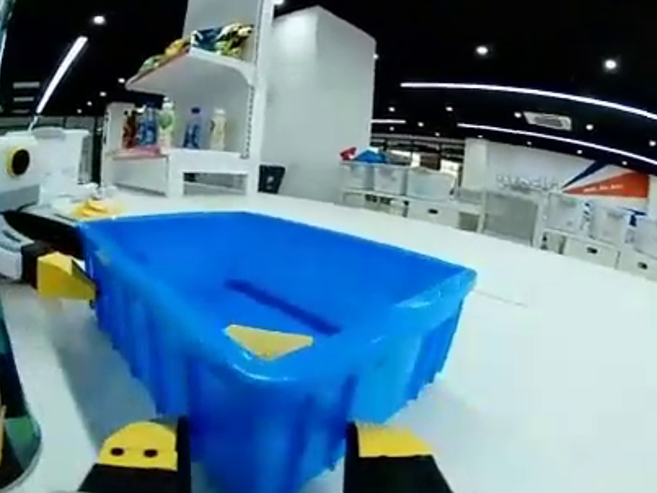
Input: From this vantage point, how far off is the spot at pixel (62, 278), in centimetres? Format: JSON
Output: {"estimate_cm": 16.9}
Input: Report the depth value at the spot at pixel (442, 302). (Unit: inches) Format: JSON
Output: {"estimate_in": 5.5}
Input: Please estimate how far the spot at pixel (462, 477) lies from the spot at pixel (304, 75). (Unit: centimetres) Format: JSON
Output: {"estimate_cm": 311.7}
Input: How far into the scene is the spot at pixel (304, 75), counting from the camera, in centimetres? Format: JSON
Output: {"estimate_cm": 278.2}
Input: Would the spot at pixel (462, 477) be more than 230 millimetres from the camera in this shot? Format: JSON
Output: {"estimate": false}
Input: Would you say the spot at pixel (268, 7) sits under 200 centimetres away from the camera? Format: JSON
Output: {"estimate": true}
